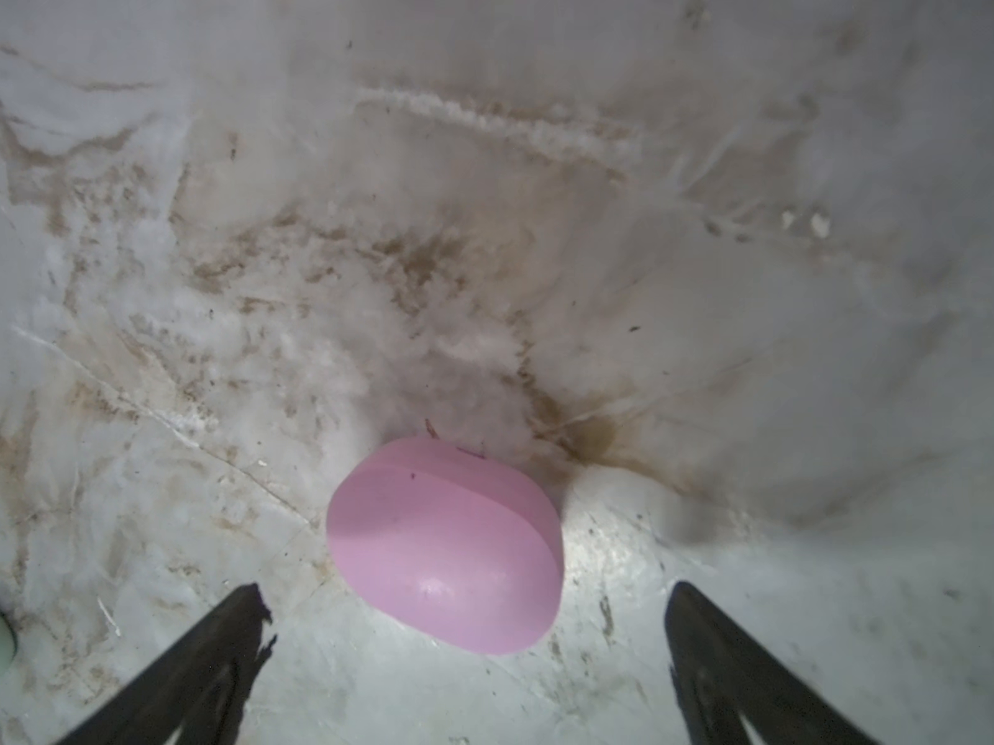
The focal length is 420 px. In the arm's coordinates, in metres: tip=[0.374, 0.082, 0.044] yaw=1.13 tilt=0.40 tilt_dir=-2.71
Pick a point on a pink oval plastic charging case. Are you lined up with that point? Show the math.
Pink oval plastic charging case: pixel (445, 548)
Where the gripper would land: (465, 595)
Offset right in the image: about -0.005 m
Offset up in the image: about 0.011 m
Image right, in the arm's axes = (cos(yaw), sin(yaw)) = (cos(1.13), sin(1.13)) = (0.427, 0.904)
Image up, in the arm's axes = (-sin(yaw), cos(yaw)) = (-0.904, 0.427)
Move = offset right * image right + offset up * image up = -0.005 * (0.427, 0.904) + 0.011 * (-0.904, 0.427) = (-0.012, 0.000) m
Target = tip + move = (0.374, 0.082) + (-0.012, 0.000) = (0.362, 0.082) m
Distance to move = sqrt((-0.012)^2 + 0.000^2) = 0.012 m
Lined up (within 0.02 m)? 0.012 < 0.02, so yes
